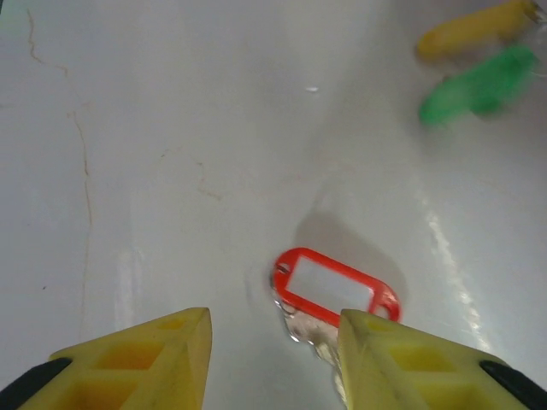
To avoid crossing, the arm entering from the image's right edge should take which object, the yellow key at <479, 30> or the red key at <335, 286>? the yellow key
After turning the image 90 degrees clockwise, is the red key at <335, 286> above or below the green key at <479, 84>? above
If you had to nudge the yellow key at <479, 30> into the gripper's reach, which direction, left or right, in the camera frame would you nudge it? left
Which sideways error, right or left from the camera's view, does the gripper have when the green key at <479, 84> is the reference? left
